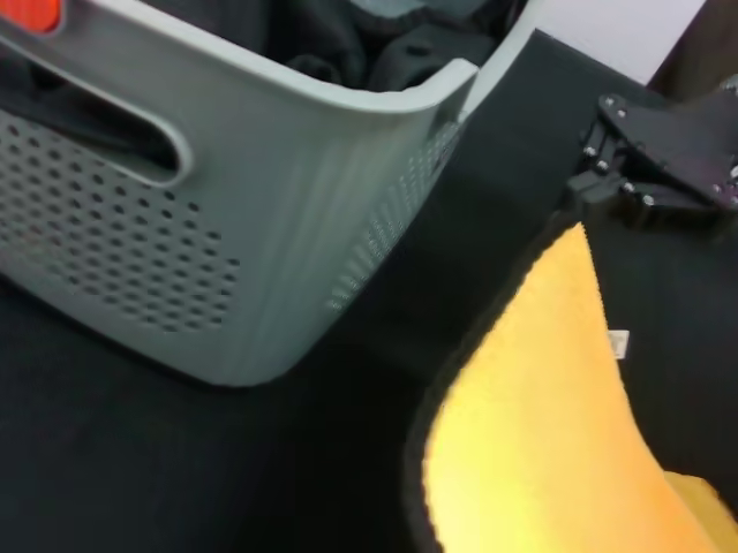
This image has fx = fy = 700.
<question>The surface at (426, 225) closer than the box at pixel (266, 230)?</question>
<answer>No.</answer>
